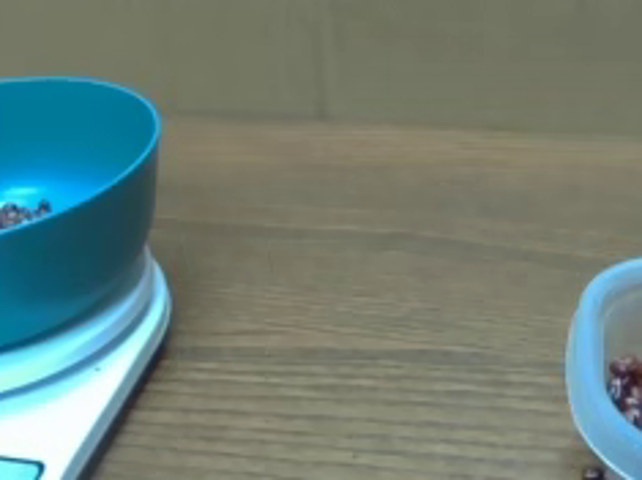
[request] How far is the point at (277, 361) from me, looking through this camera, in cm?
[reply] I'd estimate 41.7 cm.
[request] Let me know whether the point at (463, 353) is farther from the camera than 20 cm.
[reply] yes
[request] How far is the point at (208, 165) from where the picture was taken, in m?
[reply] About 0.602 m.
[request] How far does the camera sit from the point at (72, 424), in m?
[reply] It's roughly 0.356 m from the lens.
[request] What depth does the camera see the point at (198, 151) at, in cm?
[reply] Approximately 62.5 cm.
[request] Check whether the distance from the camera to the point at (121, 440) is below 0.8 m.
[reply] yes
